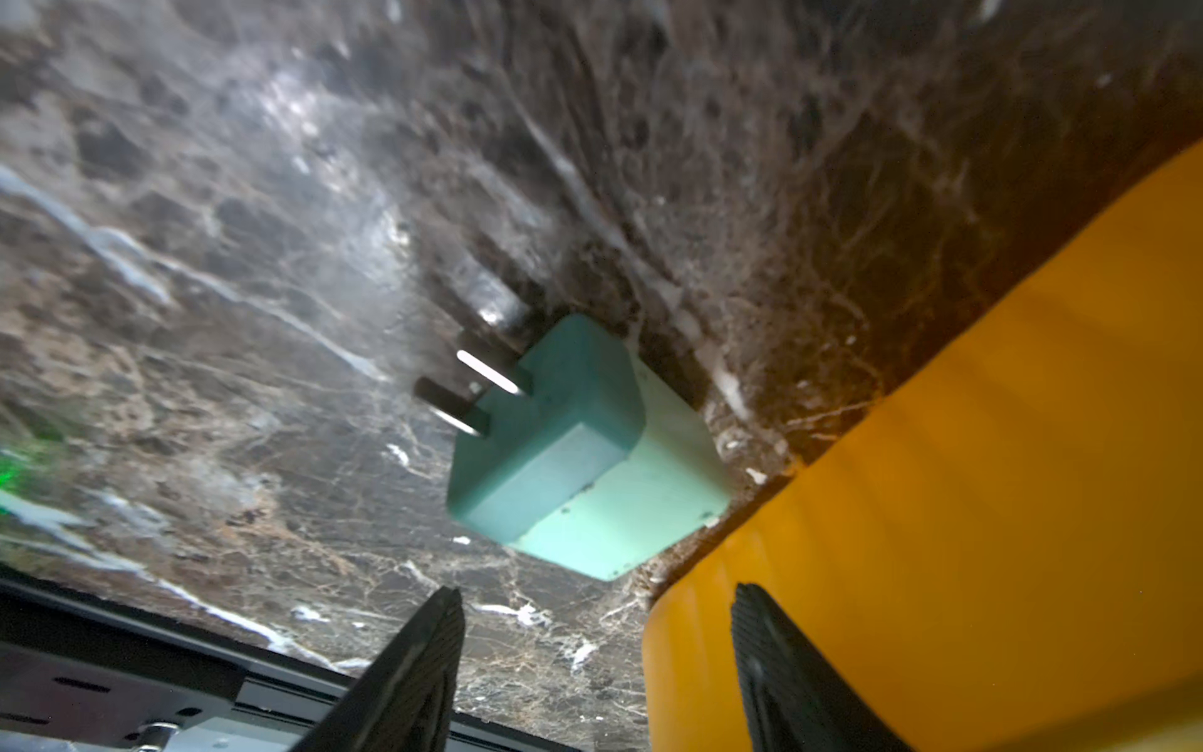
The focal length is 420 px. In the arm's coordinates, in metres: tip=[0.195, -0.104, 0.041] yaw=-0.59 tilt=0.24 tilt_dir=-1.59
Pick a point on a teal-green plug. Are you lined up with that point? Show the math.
Teal-green plug: pixel (574, 449)
Spot straight below the gripper: (579, 490)
Offset right in the image ≈ -0.003 m
Offset up in the image ≈ 0.045 m
Image right, in the arm's axes = (cos(yaw), sin(yaw)) = (cos(-0.59), sin(-0.59)) = (0.831, -0.556)
Image up, in the arm's axes = (-sin(yaw), cos(yaw)) = (0.556, 0.831)
Move = offset right × image right + offset up × image up = -0.003 × (0.831, -0.556) + 0.045 × (0.556, 0.831) = (0.023, 0.039) m
New position = tip + move = (0.195, -0.104) + (0.023, 0.039) = (0.218, -0.065) m
Length of the move = √(0.023² + 0.039²) = 0.045 m
Lined up (within 0.02 m)? 0.045 ≥ 0.02, so no
